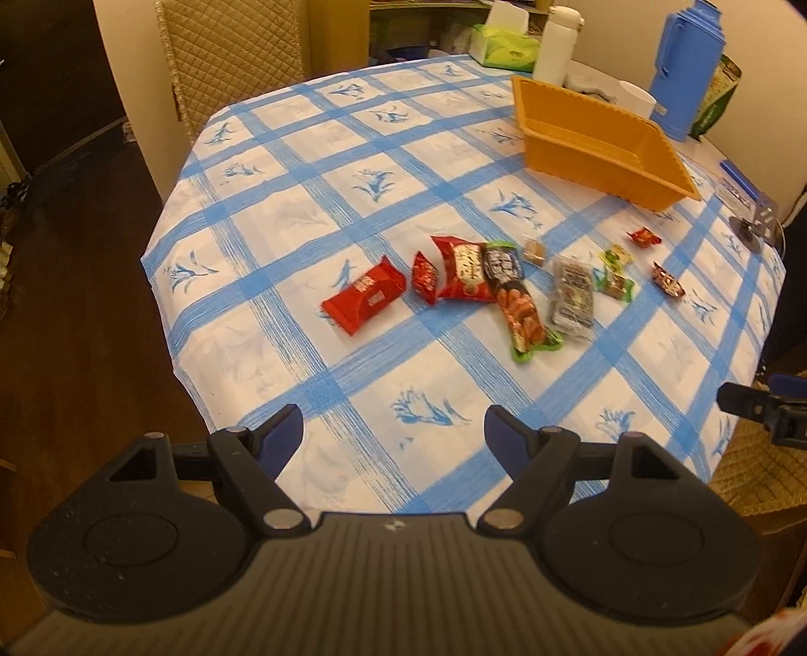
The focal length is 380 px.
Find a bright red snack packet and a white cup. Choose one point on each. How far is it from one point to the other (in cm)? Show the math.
Bright red snack packet: at (359, 302), depth ≈ 28.9 cm
White cup: at (631, 99), depth ≈ 50.1 cm
Offset across the image ≈ 60.7 cm
Depth offset = 50.1 - 28.9 = 21.2 cm
Straight-line distance = √(offset across the image² + depth offset²) = √(60.7² + 21.2²) = 64.3 cm
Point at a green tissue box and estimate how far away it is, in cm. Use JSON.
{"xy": [497, 49], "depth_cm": 61.2}
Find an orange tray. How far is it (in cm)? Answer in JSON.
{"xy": [643, 171], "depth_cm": 36.5}
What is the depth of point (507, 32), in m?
0.60
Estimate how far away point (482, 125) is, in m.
0.50
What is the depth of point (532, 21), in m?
1.16
